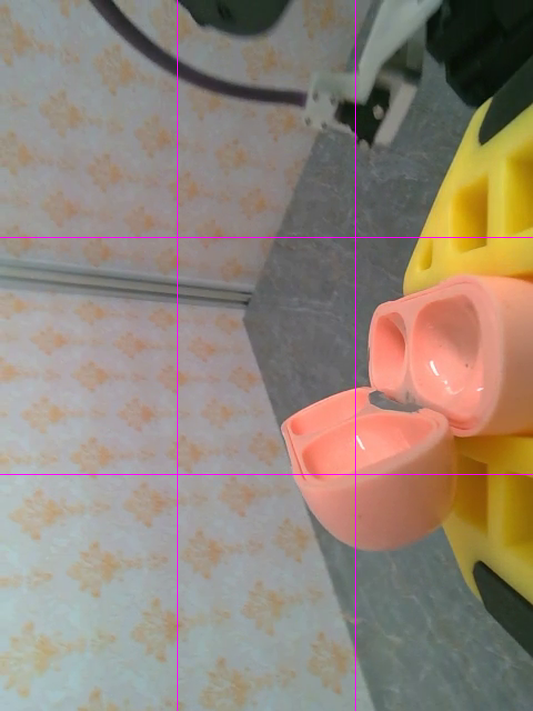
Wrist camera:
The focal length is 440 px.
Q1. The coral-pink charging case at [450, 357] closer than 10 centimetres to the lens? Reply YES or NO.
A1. YES.

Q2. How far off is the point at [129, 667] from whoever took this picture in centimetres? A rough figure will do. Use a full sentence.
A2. The estimated depth of the point at [129, 667] from the camera is 43 centimetres.

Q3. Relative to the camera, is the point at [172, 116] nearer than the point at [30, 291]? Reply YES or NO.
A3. YES.

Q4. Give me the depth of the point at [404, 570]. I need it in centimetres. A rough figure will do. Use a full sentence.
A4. Relative to the camera, the point at [404, 570] sits at a depth of 44 centimetres.

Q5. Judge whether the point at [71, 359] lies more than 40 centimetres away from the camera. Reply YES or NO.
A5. YES.

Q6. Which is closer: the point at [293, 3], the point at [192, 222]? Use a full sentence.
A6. Out of the point at [293, 3] and the point at [192, 222], closest to the camera is the point at [293, 3].

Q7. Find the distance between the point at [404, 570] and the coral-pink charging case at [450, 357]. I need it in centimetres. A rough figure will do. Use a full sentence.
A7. A straight line from the point at [404, 570] to the coral-pink charging case at [450, 357] would be 45 centimetres long.

